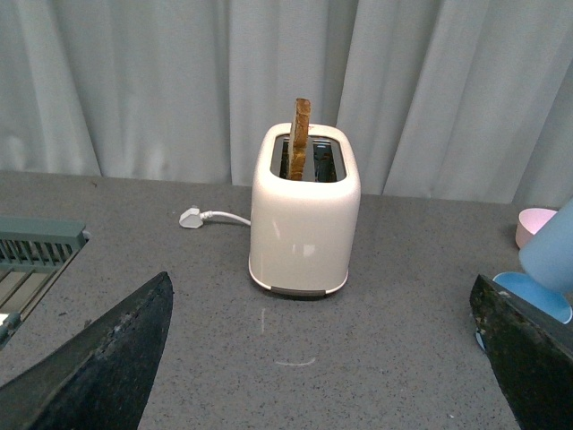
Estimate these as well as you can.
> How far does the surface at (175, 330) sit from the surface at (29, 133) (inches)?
They're about 21.6 inches apart.
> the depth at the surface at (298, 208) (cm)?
The camera is 39.3 centimeters from the surface at (298, 208).
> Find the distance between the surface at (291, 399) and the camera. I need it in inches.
Somewhere near 14.1 inches.
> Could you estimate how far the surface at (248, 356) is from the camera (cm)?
Around 39.8 centimeters.
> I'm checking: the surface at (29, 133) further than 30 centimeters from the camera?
yes
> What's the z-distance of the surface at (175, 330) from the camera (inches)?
The surface at (175, 330) sits about 16.6 inches away.
